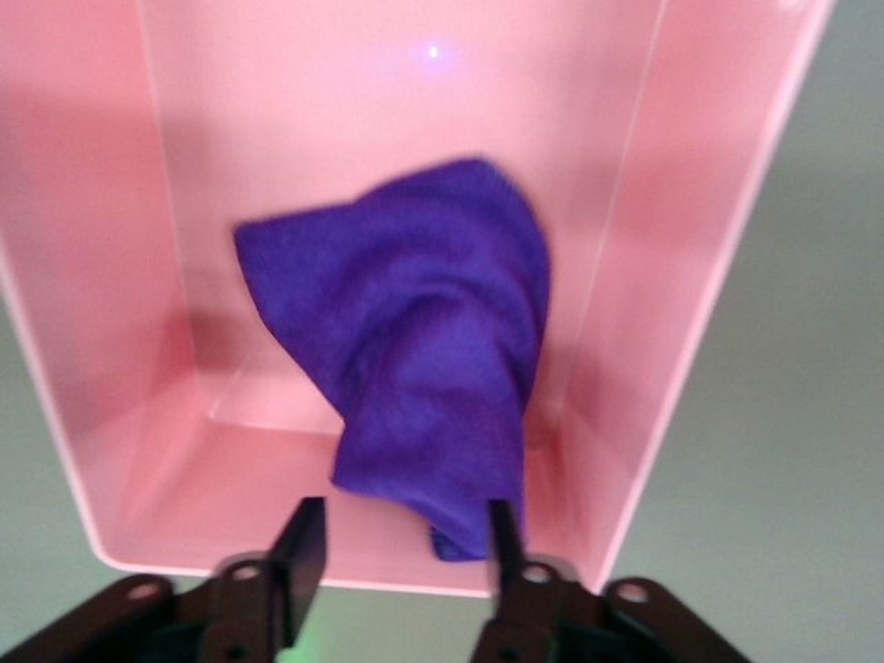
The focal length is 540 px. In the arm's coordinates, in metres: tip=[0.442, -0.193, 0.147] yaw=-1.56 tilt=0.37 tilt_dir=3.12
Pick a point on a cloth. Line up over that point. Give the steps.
Cloth: at (404, 293)
Where the gripper would land: (422, 349)
Offset right in the image ≈ -0.010 m
Offset up in the image ≈ 0.022 m
Image right, in the arm's axes = (cos(yaw), sin(yaw)) = (cos(-1.56), sin(-1.56)) = (0.011, -1.000)
Image up, in the arm's axes = (-sin(yaw), cos(yaw)) = (1.000, 0.011)
Move = offset right × image right + offset up × image up = -0.010 × (0.011, -1.000) + 0.022 × (1.000, 0.011) = (0.022, 0.010) m
Goal = tip + move = (0.442, -0.193) + (0.022, 0.010) = (0.464, -0.183) m
Distance to move = √(0.022² + 0.010²) = 0.024 m
Lined up already (within 0.02 m)? 0.024 ≥ 0.02, so no
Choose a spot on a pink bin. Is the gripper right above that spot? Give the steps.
Pink bin: at (163, 120)
Where the gripper would land: (422, 349)
Offset right in the image ≈ -0.119 m
Offset up in the image ≈ 0.102 m
Image right, in the arm's axes = (cos(yaw), sin(yaw)) = (cos(-1.56), sin(-1.56)) = (0.011, -1.000)
Image up, in the arm's axes = (-sin(yaw), cos(yaw)) = (1.000, 0.011)
Move = offset right × image right + offset up × image up = -0.119 × (0.011, -1.000) + 0.102 × (1.000, 0.011) = (0.101, 0.120) m
Goal = tip + move = (0.442, -0.193) + (0.101, 0.120) = (0.543, -0.073) m
Distance to move = √(0.101² + 0.120²) = 0.157 m
Lined up (within 0.02 m)? 0.157 ≥ 0.02, so no
